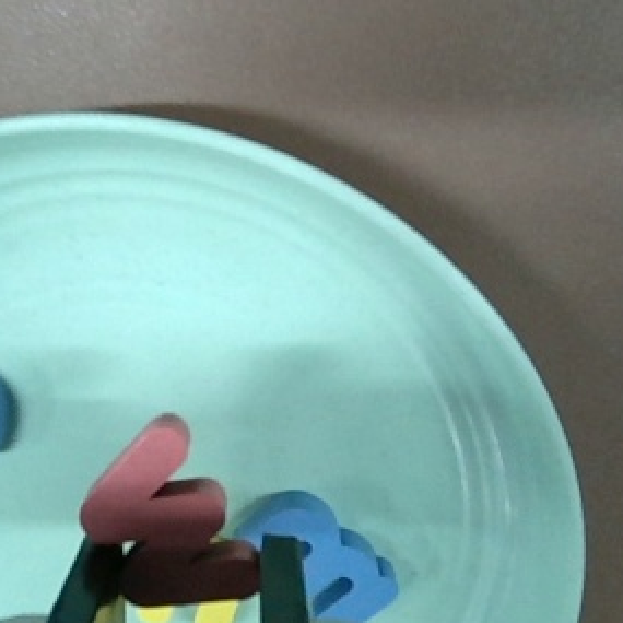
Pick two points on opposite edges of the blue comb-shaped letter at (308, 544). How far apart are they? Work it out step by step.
Physical size ≈ 3.9 cm
Opposite edges: (263, 499), (377, 613)
Size in the image = sqrt((377 - 263)^2 + (613 - 499)^2) = 161 px
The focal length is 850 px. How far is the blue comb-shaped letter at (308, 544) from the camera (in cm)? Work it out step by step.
Distance = focal length * physical size / size in the image = 850 * 3.9 / 161 = 20.6 cm
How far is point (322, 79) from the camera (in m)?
0.175
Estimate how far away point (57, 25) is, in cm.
17.6
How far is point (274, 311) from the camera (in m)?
0.185
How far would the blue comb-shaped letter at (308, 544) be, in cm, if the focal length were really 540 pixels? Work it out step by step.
Distance = focal length * physical size / size in the image = 540 * 3.9 / 161 = 13.1 cm
